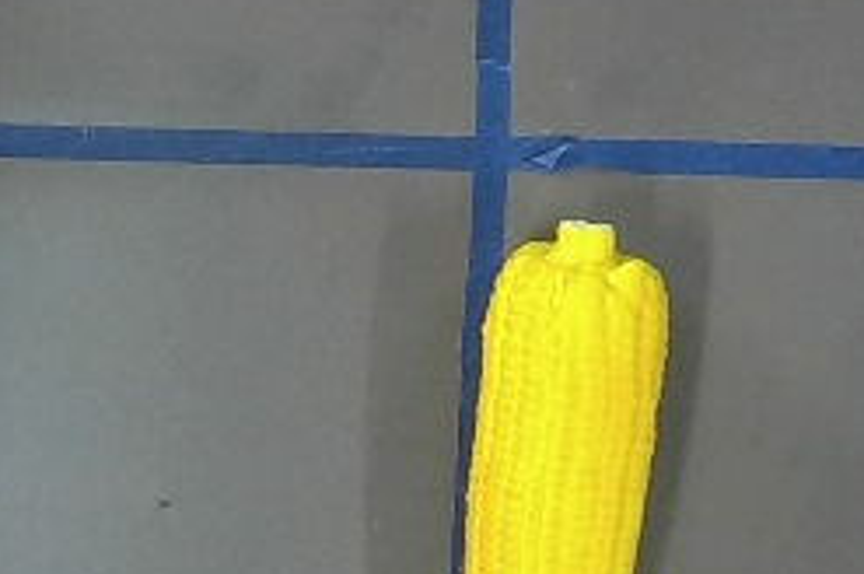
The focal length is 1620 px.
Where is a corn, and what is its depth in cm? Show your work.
Location: (578, 316)
Edges: (472, 526), (639, 543)
Apparent span = √((639 − 472)² + (543 − 526)²) = 168 px
Physical span ≈ 4.6 cm
Distance from the camera = focal length × physical span / apparent span = 1620 × 4.6 / 168 = 44.4 cm
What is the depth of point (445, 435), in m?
0.482
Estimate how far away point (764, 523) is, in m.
0.487
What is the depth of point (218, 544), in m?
0.487
